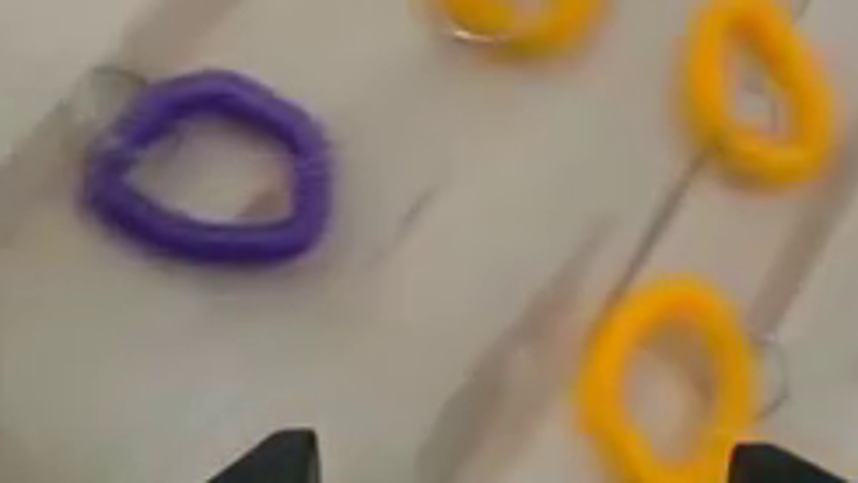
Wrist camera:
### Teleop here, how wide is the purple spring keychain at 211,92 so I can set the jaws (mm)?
53 mm.

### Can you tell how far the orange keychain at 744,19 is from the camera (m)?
0.320 m.

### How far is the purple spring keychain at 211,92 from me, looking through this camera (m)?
0.251 m.

